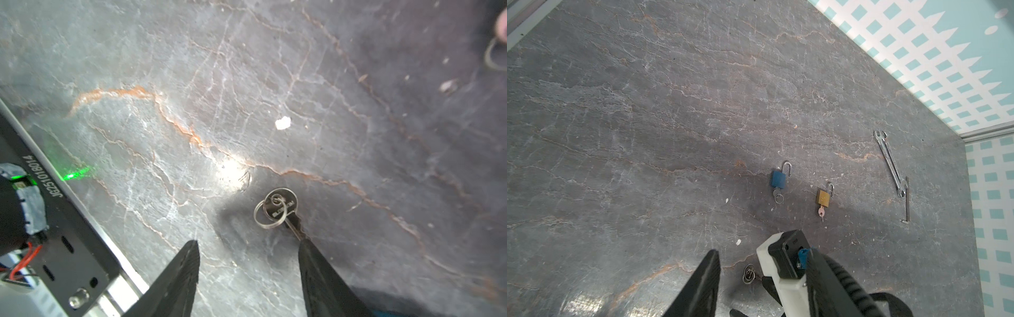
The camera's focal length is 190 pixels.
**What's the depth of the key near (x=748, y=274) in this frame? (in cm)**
29.1

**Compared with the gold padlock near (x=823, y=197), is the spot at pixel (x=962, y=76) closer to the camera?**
No.

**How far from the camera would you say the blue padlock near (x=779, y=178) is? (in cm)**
33.3

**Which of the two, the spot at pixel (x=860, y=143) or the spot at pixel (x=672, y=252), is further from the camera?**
spot at pixel (x=860, y=143)

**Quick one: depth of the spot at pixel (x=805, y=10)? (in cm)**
46.9

